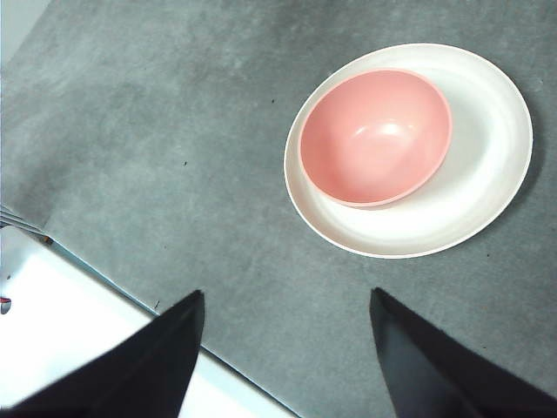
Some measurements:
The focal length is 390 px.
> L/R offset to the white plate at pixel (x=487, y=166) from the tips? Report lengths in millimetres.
My estimate is 165 mm right.
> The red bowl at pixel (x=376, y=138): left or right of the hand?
Hmm, right.
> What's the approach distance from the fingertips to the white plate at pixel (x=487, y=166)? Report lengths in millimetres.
About 208 mm.
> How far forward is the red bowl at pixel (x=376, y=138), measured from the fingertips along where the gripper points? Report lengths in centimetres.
27 cm more.
